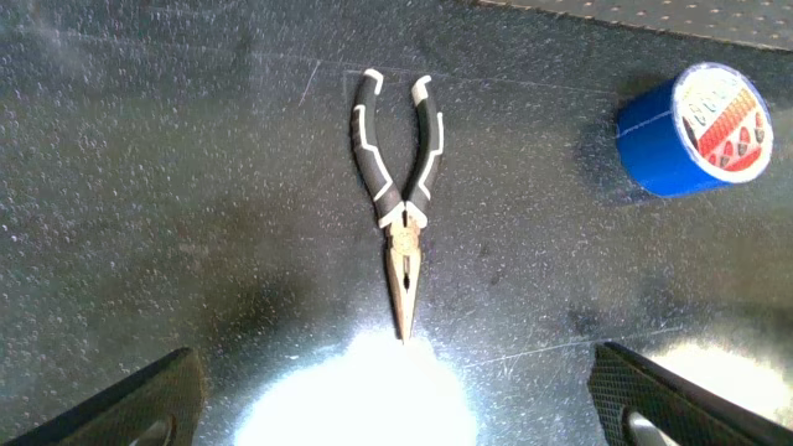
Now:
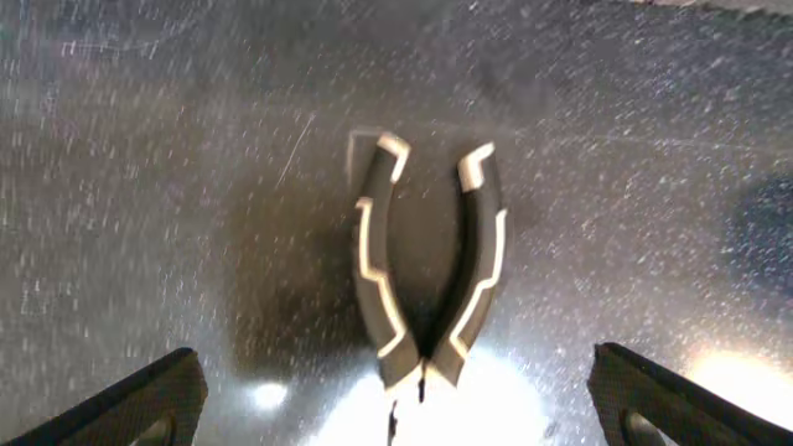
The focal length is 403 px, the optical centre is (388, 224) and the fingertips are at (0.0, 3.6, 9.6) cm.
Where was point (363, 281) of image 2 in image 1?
[363, 150]
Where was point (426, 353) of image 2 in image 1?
[405, 198]
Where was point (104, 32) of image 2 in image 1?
[180, 5]
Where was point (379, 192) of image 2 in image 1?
[368, 101]
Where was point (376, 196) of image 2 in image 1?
[366, 103]
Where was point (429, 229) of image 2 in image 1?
[397, 130]
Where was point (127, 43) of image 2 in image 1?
[195, 13]
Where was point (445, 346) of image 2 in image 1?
[416, 189]
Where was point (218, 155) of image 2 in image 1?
[260, 84]
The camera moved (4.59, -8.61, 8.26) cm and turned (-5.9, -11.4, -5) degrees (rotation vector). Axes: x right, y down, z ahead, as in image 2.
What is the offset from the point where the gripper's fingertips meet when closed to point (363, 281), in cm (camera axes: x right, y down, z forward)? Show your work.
In image 1: (363, 150)
Lens distortion: small
With the camera's turn undone = (363, 150) rotated by (5.9, 11.4, 5) degrees = (453, 107)
Disparity in y = 107 - 281 = -174 px
Pixels from centre = 107 - 224 = -117 px
Depth = (focal length × move down - pixels from centre × move ahead) / disparity = (403 × (-8.61) - (-117) × 8.26) / (-174) = (-3469.83 - (-966.42)) / (-174) = -2503.41 / (-174) = 14.4 cm
Right of the camera = (x - centre x) × depth / focal length = (363 - 388) × 14.4 / 403 = -0.9 cm
Down from the camera = (y - centre y) × depth / focal length = (281 - 224) × 14.4 / 403 = 2.0 cm
From the fingertips = (right, down, depth) - fingertips = (-0.9, 2.0, 14.4) - (0.0, 3.6, 9.6) = (-0.9, -1.6, 4.8) cm
Is that point where the fingertips would close? no
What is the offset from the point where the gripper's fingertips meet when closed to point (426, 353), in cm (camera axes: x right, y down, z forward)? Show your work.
In image 1: (405, 198)
Lens distortion: small
With the camera's turn undone = (405, 198) rotated by (5.9, 11.4, 5) degrees = (492, 160)
Disparity in y = 160 - 353 = -193 px
Pixels from centre = 160 - 224 = -64 px
Depth = (focal length × move down - pixels from centre × move ahead) / disparity = (403 × (-8.61) - (-64) × 8.26) / (-193) = (-3469.83 - (-528.64)) / (-193) = -2941.19 / (-193) = 15.2 cm
Right of the camera = (x - centre x) × depth / focal length = (426 - 388) × 15.2 / 403 = 1.4 cm
Down from the camera = (y - centre y) × depth / focal length = (353 - 224) × 15.2 / 403 = 4.9 cm
From the fingertips = (right, down, depth) - fingertips = (1.4, 4.9, 15.2) - (0.0, 3.6, 9.6) = (1.4, 1.3, 5.6) cm
Is that point where the fingertips would close? no
